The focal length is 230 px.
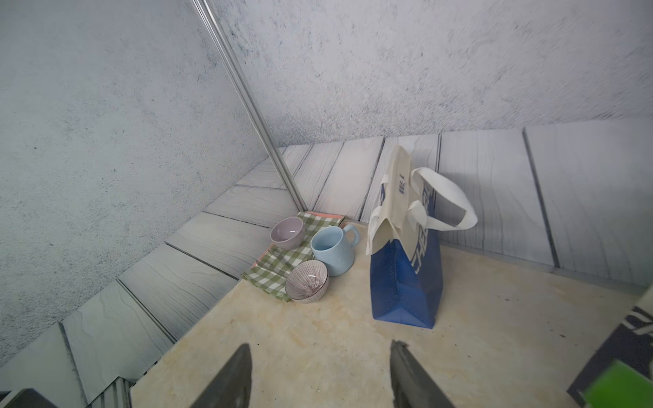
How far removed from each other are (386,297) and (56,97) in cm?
74.4

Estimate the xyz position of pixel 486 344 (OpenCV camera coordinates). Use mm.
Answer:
(269, 194, 374)

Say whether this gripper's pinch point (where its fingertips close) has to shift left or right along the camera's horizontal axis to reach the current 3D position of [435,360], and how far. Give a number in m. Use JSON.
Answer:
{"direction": "right", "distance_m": 0.190}

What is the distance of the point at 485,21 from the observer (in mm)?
307

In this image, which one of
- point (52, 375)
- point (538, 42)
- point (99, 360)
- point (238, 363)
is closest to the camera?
point (238, 363)

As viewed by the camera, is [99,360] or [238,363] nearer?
[238,363]

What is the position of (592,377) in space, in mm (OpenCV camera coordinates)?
(303, 167, 255)

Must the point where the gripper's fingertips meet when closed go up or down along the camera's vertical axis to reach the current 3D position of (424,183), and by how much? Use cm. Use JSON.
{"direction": "up", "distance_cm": 10.9}

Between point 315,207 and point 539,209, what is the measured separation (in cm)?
59.4

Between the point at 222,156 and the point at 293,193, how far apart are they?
0.27 m

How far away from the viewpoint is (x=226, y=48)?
0.62m

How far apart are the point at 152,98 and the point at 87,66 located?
4.38 inches

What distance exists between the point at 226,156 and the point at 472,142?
0.63 m

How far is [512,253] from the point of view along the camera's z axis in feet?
1.54

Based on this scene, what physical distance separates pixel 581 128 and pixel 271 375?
63.1 centimetres

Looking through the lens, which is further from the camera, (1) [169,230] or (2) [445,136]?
(1) [169,230]

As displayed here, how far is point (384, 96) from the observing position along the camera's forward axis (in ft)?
1.49

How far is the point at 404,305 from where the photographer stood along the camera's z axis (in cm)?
43.3

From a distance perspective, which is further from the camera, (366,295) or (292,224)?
(292,224)

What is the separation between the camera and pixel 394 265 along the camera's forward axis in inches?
15.48

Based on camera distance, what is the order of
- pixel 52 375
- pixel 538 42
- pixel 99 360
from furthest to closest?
pixel 99 360 → pixel 52 375 → pixel 538 42

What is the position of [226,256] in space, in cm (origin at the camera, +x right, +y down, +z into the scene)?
(-31.2, 12.1, 74.1)

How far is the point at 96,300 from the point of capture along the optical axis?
1.779 ft

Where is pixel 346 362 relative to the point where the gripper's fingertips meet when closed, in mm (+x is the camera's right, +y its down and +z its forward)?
(45, 204, 332)

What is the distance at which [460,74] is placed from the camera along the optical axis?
35.9cm

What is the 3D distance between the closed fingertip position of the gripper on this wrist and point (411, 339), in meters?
0.40

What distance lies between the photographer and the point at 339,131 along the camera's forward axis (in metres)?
0.58
